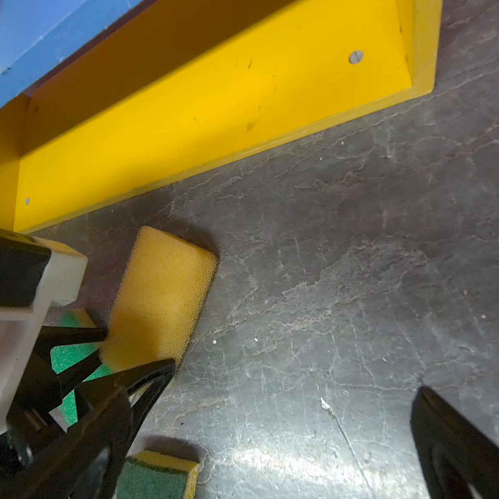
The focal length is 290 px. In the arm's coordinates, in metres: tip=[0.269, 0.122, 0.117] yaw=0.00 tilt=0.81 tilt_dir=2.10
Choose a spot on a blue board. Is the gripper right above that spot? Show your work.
Blue board: pixel (45, 25)
Going straight down, the gripper lands at: (345, 361)
Error right in the image: about -0.092 m
Error up in the image: about 0.147 m
Image right, in the arm's axes = (cos(yaw), sin(yaw)) = (cos(0.00), sin(0.00)) = (1.000, 0.000)
Image up, in the arm's axes = (-sin(yaw), cos(yaw)) = (0.000, 1.000)
Move = error right * image right + error up * image up = -0.092 * (1.000, 0.000) + 0.147 * (0.000, 1.000) = (-0.092, 0.147) m
Target = tip + move = (0.269, 0.122) + (-0.092, 0.147) = (0.177, 0.269) m
Length of the move = sqrt((-0.092)^2 + 0.147^2) = 0.173 m
Lined up (within 0.02 m)? 0.173 >= 0.02, so no
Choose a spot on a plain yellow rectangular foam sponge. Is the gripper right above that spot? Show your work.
Plain yellow rectangular foam sponge: pixel (170, 270)
Going straight down, the gripper lands at: (345, 361)
Error right in the image: about -0.128 m
Error up in the image: about 0.059 m
Image right, in the arm's axes = (cos(yaw), sin(yaw)) = (cos(0.00), sin(0.00)) = (1.000, 0.000)
Image up, in the arm's axes = (-sin(yaw), cos(yaw)) = (0.000, 1.000)
Move = error right * image right + error up * image up = -0.128 * (1.000, 0.000) + 0.059 * (0.000, 1.000) = (-0.128, 0.059) m
Target = tip + move = (0.269, 0.122) + (-0.128, 0.059) = (0.141, 0.181) m
Length of the move = sqrt((-0.128)^2 + 0.059^2) = 0.141 m
Lined up (within 0.02 m)? 0.141 >= 0.02, so no
